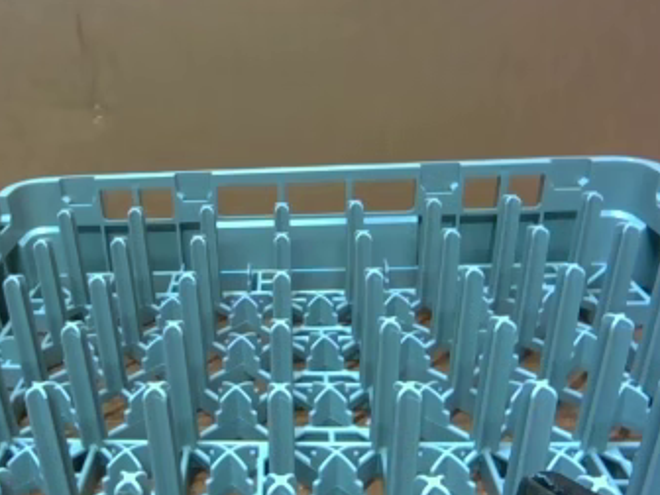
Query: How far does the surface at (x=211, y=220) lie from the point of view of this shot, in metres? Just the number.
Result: 0.485
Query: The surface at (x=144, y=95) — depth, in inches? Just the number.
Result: 21.7
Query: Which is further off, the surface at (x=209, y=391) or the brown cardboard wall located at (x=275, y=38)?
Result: brown cardboard wall located at (x=275, y=38)
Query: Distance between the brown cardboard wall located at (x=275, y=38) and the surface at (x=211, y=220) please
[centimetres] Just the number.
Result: 17.6
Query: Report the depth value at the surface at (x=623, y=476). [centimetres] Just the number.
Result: 33.1
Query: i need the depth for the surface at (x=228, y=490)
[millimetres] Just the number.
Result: 314
